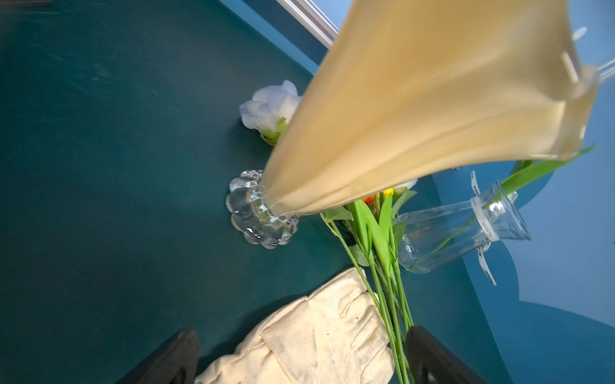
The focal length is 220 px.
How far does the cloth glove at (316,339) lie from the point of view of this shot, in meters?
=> 0.220 meters
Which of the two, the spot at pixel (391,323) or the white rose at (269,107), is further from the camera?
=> the white rose at (269,107)
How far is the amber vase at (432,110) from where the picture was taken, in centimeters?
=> 9.3 centimeters
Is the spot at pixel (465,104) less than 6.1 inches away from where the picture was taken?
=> yes
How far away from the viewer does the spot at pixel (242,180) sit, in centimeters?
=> 22.2 centimeters
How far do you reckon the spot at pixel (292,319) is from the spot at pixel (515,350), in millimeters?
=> 724 millimeters
